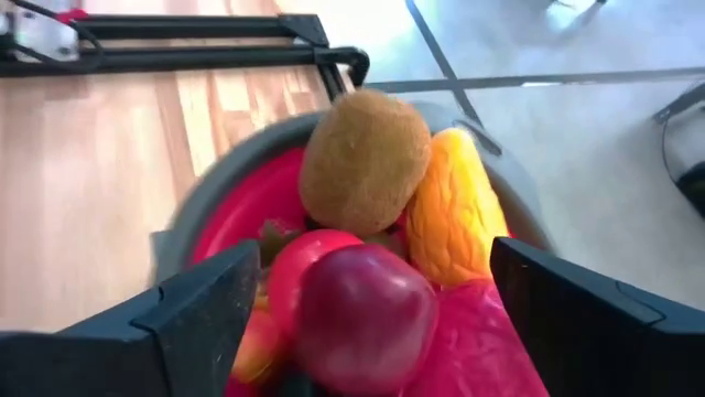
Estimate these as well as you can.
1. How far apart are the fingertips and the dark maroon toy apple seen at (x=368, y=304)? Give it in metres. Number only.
0.015
